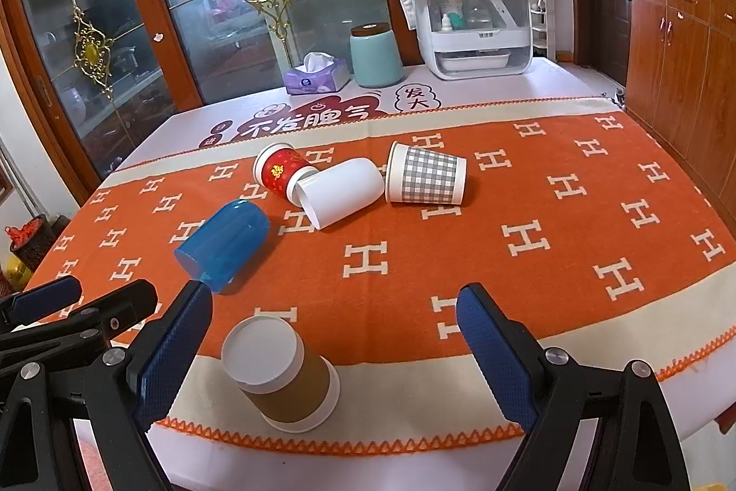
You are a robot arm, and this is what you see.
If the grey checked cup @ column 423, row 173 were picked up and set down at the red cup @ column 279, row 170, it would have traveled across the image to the left.
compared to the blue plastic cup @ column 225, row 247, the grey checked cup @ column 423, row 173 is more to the right in this shot.
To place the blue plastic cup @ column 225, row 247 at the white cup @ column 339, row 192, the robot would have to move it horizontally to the right in the image.
